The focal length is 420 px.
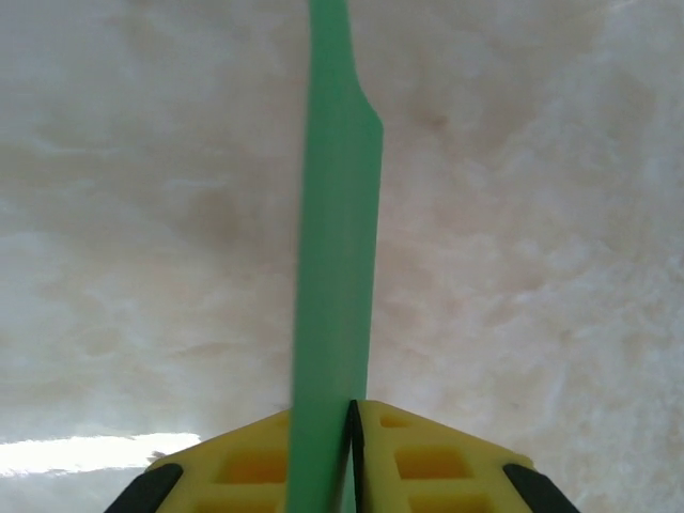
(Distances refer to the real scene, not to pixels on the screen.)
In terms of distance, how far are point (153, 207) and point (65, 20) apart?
65mm

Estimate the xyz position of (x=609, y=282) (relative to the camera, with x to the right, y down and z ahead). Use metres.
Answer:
(0.187, 0.015, 0.291)

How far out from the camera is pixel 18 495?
0.478 feet

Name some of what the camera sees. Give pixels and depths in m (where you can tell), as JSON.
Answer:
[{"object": "worktop", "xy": [534, 214], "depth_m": 0.247}, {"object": "paper plane", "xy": [337, 236]}]

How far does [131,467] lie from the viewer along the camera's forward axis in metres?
0.162

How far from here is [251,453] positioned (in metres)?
0.070

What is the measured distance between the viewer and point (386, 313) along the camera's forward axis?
20.7 cm

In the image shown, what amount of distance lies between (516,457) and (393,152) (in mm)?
156

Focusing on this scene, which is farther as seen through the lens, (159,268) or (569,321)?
(569,321)

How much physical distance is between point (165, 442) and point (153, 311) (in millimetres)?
54

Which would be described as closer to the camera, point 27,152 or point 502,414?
point 27,152

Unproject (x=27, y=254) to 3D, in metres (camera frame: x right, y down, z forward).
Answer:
(-0.105, -0.002, 0.138)

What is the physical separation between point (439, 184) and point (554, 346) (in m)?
0.142

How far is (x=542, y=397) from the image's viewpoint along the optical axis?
0.273 metres

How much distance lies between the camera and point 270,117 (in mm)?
169

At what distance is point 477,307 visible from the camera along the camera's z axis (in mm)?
235

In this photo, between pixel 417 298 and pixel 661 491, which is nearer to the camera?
pixel 417 298

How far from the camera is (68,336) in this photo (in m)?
0.147
